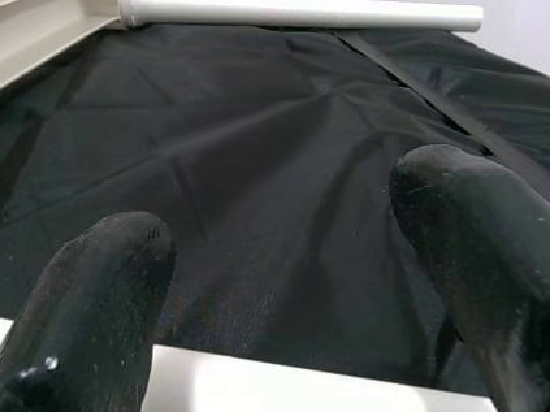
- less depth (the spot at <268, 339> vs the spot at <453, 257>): spot at <453, 257>
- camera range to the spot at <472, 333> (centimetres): 8.0
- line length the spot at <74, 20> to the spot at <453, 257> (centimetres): 45.7
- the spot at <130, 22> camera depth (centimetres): 52.3
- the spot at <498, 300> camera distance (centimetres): 7.0
